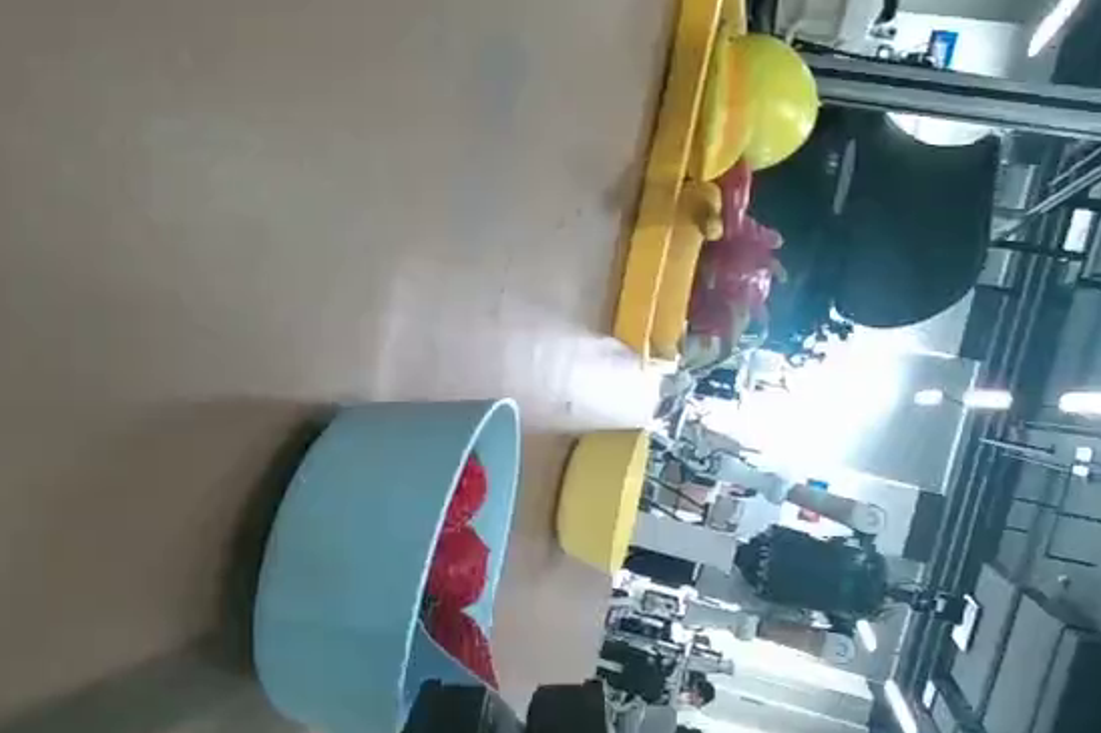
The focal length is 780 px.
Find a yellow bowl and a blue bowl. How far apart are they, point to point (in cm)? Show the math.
Yellow bowl: at (603, 480), depth ≈ 55.3 cm
Blue bowl: at (344, 655), depth ≈ 18.2 cm
Offset in the image plane ≈ 8.9 cm
Depth offset = 55.3 - 18.2 = 37.1 cm
Total distance = sqrt(offset in the image plane^2 + depth offset^2) = sqrt(8.9^2 + 37.1^2) = 38.2 cm
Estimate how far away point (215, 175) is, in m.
0.165
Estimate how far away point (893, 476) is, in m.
6.697
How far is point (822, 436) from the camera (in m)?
6.706
